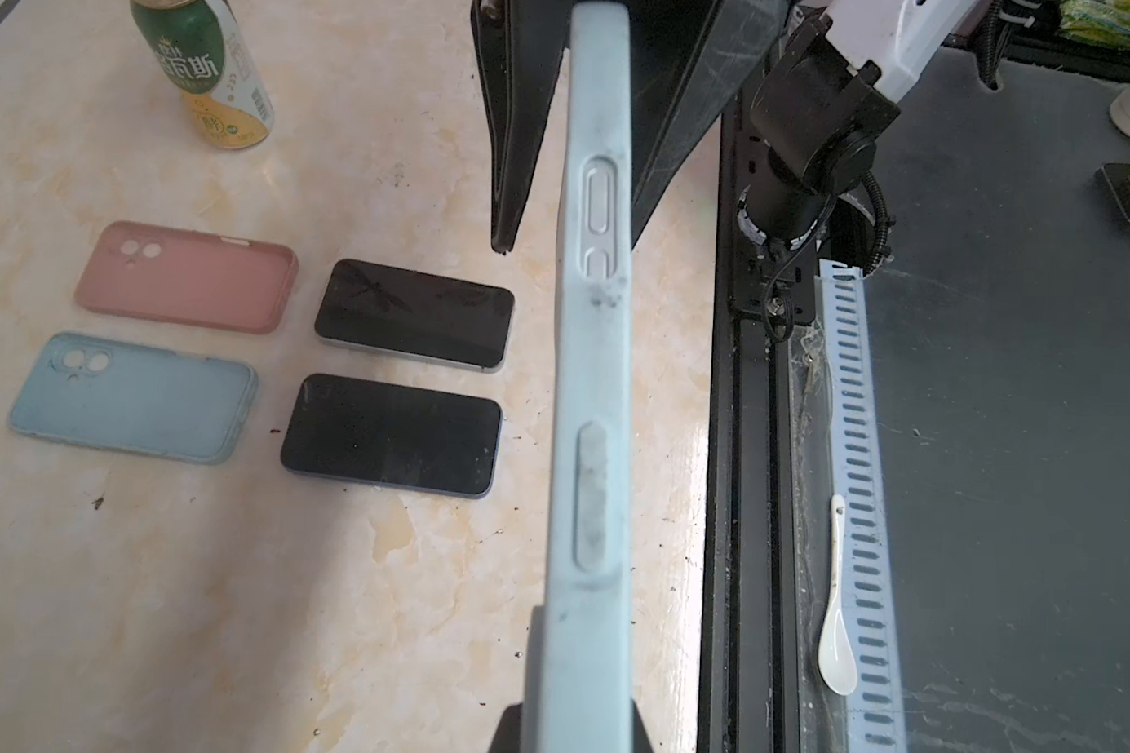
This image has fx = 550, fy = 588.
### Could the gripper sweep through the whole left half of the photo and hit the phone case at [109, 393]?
yes

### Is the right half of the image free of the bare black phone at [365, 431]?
yes

